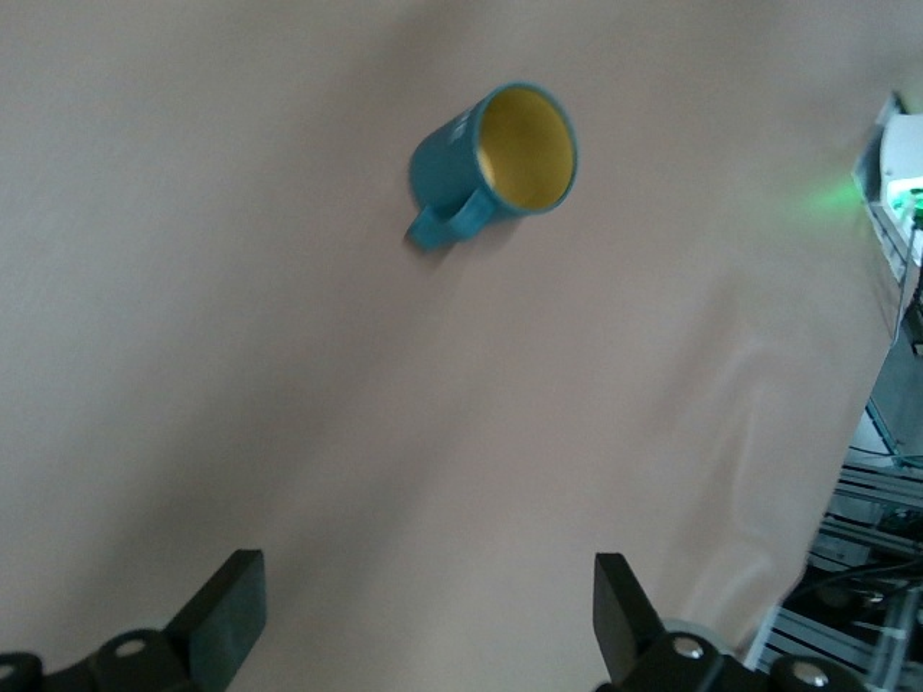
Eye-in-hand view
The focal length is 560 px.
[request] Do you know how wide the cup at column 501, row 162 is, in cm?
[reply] 7.0 cm.
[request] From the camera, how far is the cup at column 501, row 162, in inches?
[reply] 16.6 in.
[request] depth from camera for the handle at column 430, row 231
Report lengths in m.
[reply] 0.386 m.
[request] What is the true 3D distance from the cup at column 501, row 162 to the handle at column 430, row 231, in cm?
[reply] 8.6 cm.
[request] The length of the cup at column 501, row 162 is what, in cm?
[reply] 11.8 cm.
